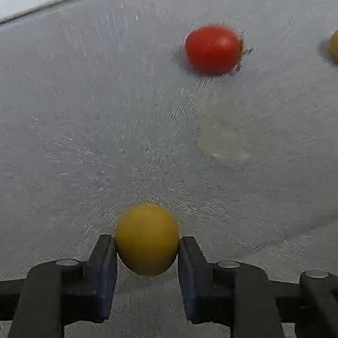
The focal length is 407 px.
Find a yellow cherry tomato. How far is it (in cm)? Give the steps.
Pixel: (148, 238)
Edge pixels: (136, 205), (159, 275)
Apparent size = √((159 − 136)² + (275 − 205)²) = 74 px
Actual size ≈ 2.7 cm
Depth = focal length × actual size / apparent size = 407 × 2.7 / 74 = 14.9 cm
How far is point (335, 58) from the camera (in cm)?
24.3
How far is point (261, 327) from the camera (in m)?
0.072
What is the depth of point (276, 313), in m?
0.076
